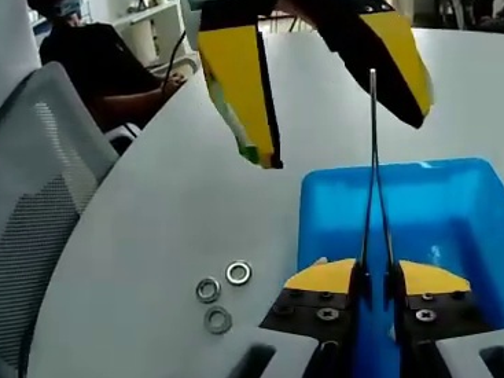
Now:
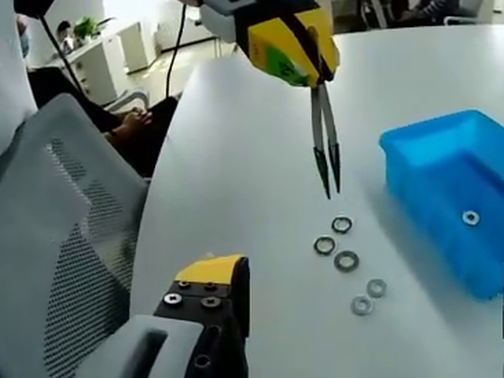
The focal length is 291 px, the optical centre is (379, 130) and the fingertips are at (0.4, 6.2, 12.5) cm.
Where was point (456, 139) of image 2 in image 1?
[446, 198]
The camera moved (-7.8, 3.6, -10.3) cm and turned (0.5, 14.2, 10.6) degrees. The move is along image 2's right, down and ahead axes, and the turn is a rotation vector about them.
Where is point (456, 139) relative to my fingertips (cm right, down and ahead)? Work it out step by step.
In image 1: (446, 198)
Lens distortion: small
With the camera's turn undone = (446, 198) rotated by (-0.5, -14.2, -10.6) degrees = (384, 192)
Disparity in x = 384 - 456 = -72 px
Pixels from centre = 384 - 379 = 5 px
Depth = (focal length × move right - pixels from centre × move ahead) / disparity = (291 × (-7.8) - 5 × (-10.3)) / (-72) = (-2269.8 - (-51.5)) / (-72) = -2218.3 / (-72) = 30.8 cm
Right of the camera ≈ 8.4 cm
Down from the camera ≈ 0.9 cm
From the fingertips = (right, down, depth) - fingertips = (8.4, 0.9, 30.8) - (0.4, 6.2, 12.5) = (8.0, -5.3, 18.3) cm
Would closing now pinch that exact spot? no
